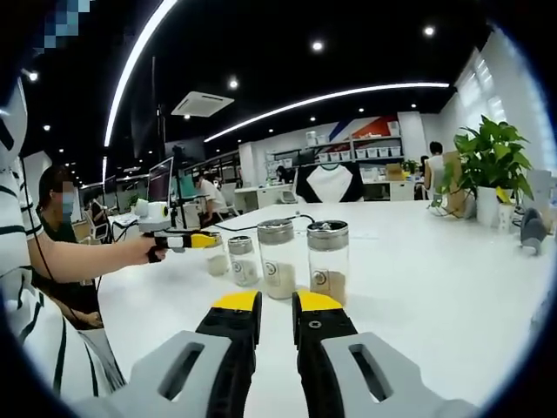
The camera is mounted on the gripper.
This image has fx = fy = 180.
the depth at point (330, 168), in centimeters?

~124.3 cm

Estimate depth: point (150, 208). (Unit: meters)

~0.324 m

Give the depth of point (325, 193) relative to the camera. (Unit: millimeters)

~1207 mm

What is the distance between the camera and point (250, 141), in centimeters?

~581.8 cm

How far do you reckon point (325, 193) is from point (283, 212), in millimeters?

~371 mm

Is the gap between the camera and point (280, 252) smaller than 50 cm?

yes

